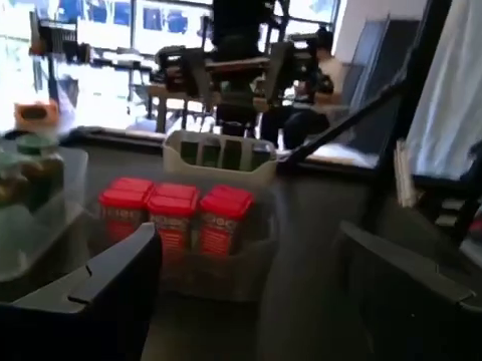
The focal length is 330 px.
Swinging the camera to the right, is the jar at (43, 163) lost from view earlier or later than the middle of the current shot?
Earlier.
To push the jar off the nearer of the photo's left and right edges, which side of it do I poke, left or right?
Right.
